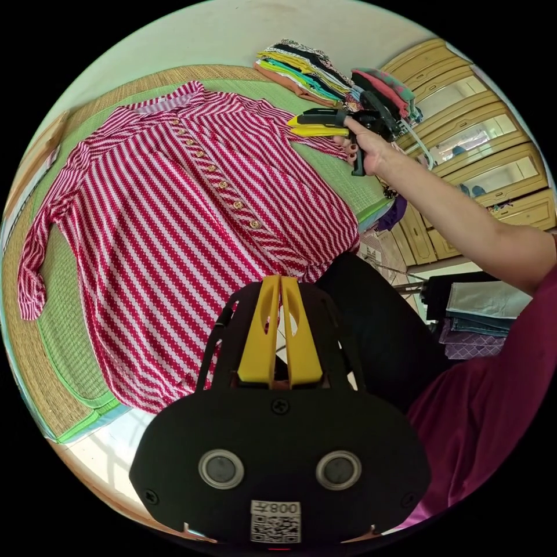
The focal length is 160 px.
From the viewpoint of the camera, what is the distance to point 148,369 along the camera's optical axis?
13.9cm

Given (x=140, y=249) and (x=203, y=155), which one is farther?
(x=203, y=155)

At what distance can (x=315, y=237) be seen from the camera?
26.0cm

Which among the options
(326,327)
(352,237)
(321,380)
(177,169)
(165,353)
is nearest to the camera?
(321,380)

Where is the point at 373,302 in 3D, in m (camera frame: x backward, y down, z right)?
(-0.255, 0.034, 0.158)

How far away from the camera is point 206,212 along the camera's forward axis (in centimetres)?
19.9

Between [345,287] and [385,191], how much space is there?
0.42 m

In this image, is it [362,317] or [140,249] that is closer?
[140,249]

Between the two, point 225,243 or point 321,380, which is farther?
point 225,243

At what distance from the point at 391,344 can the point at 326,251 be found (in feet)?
0.65

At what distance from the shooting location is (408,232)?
4.214 ft

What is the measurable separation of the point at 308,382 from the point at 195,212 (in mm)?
231

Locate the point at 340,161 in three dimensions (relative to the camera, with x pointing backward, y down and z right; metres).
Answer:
(-0.370, -0.347, 0.168)

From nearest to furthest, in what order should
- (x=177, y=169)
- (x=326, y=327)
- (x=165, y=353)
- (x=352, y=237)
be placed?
(x=326, y=327) < (x=165, y=353) < (x=177, y=169) < (x=352, y=237)

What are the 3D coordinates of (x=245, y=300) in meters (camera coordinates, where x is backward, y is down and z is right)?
(-0.098, 0.011, -0.022)

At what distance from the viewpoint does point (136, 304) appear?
14.7cm

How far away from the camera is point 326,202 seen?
0.924ft

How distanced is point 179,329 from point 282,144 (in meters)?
0.39

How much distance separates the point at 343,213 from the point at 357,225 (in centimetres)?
4.4

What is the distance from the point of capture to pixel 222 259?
196 mm

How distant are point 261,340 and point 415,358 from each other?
0.29m

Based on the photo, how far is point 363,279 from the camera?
272mm

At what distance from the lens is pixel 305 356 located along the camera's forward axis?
70mm
